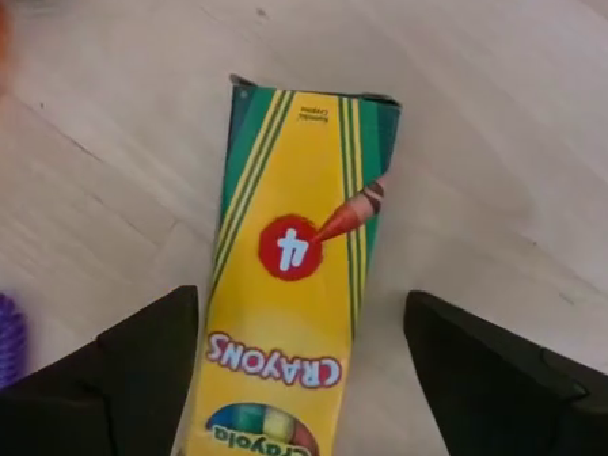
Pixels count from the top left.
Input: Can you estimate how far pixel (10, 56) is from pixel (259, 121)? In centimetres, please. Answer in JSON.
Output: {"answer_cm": 9.8}
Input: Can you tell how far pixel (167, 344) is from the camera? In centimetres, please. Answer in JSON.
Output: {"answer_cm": 8.0}
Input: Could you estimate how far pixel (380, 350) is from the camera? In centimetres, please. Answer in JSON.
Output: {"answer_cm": 13.0}
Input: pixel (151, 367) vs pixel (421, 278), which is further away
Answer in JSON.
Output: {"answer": "pixel (421, 278)"}
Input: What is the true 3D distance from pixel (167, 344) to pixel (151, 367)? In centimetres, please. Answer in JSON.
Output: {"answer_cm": 0.8}
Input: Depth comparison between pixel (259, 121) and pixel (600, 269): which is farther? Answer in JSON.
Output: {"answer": "pixel (600, 269)"}
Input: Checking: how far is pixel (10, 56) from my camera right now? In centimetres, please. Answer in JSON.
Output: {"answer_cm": 13.6}
